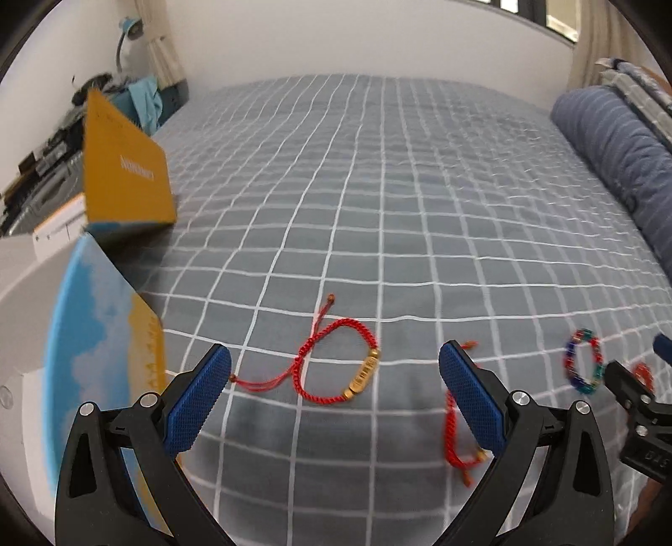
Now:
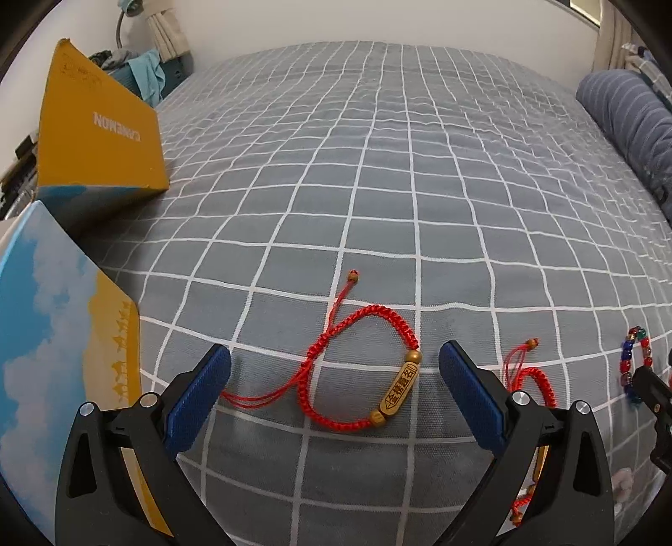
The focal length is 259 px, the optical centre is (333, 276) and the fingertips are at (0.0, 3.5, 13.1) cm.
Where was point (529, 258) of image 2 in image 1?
[475, 279]
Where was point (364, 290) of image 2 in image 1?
[339, 308]
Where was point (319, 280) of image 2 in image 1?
[306, 301]
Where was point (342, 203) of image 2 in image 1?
[324, 240]
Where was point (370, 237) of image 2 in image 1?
[345, 268]
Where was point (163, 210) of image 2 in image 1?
[174, 240]
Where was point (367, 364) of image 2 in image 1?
[341, 359]
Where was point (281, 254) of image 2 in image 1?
[277, 282]
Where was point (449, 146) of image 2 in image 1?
[416, 185]
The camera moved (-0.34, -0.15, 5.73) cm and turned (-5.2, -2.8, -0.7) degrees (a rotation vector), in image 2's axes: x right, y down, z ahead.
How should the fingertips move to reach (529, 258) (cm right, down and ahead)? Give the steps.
In image 1: (475, 279)
Lens distortion: too large to triangulate
Depth by eye ≈ 15.1 cm
Right of the camera ≈ 14.5 cm
Down from the camera ≈ -1.3 cm
From the fingertips = (right, down, depth) − fingertips = (14.5, -1.3, 15.1) − (0.0, 3.5, 13.1) = (14.5, -4.8, 2.0) cm
Between the fingers? no
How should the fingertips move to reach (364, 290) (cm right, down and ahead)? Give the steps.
In image 1: (339, 308)
Lens distortion: small
With the camera's turn undone = (339, 308) rotated by (5.2, 2.8, 0.7) degrees = (351, 285)
Shift in x = 351 − 364 = -13 px
Pixels from centre = 351 − 333 = 18 px
Depth = (focal length × move right − pixels from centre × move ahead) / shift = (259 × (-0.34) − 18 × 5.73) / (-13) = (-88.06 − 103.14) / (-13) = -191.2 / (-13) = 14.7 cm
Right of the camera = (x − centre x) × depth / focal length = (364 − 333) × 14.7 / 259 = 1.8 cm
Down from the camera = (y − centre y) × depth / focal length = (290 − 276) × 14.7 / 259 = 0.8 cm
From the fingertips = (right, down, depth) − fingertips = (1.8, 0.8, 14.7) − (0.0, 3.5, 13.1) = (1.8, -2.7, 1.6) cm
Between the fingers? no
